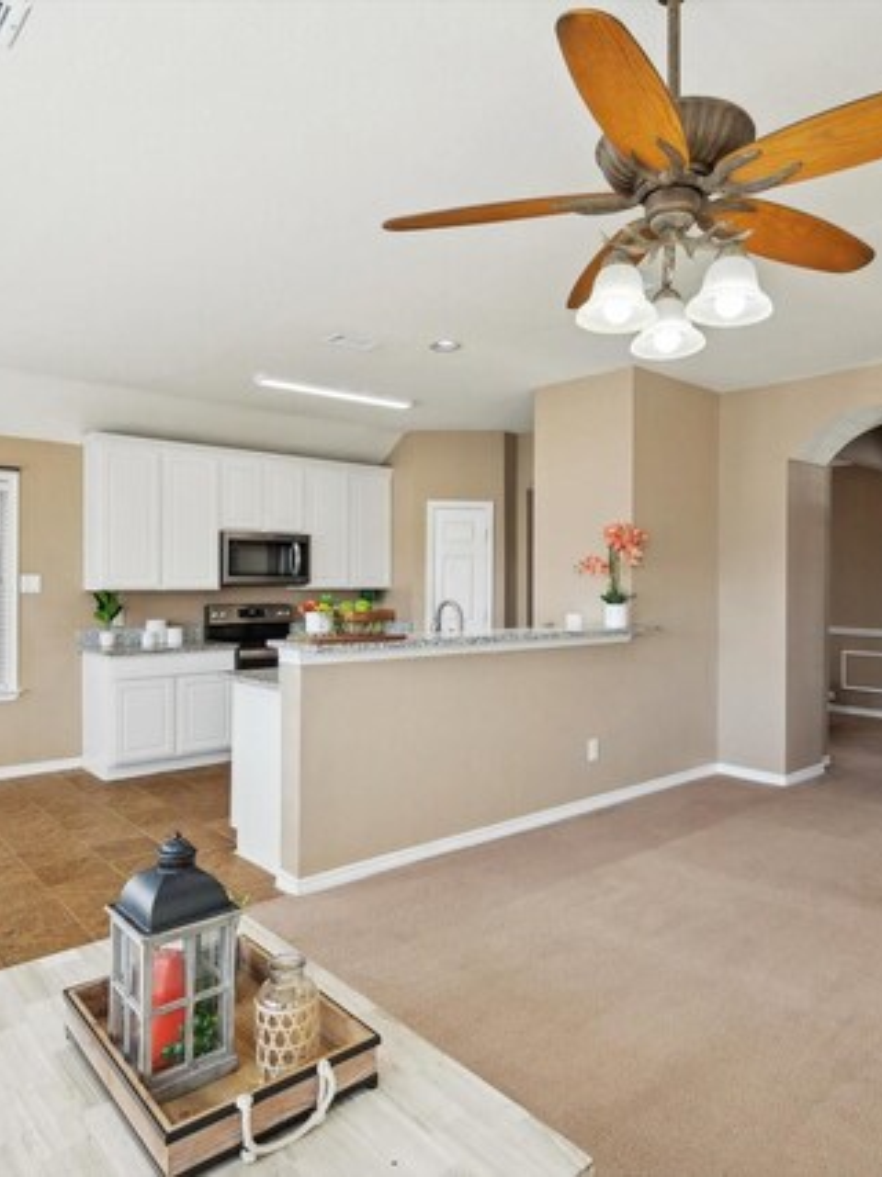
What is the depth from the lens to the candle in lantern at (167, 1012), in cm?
139.9
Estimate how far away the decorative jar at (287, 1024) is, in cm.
140.9
